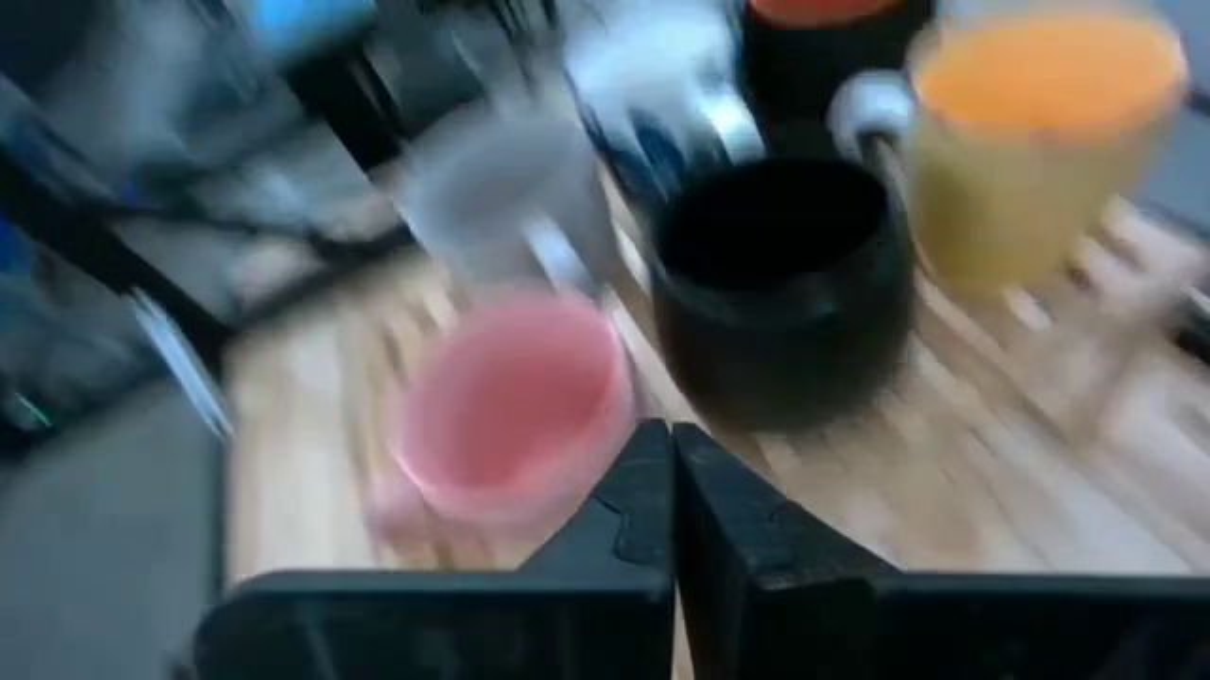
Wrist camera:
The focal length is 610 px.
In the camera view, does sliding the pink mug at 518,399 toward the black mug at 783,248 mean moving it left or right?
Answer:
Right.
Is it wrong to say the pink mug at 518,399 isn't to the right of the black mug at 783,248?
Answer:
No.
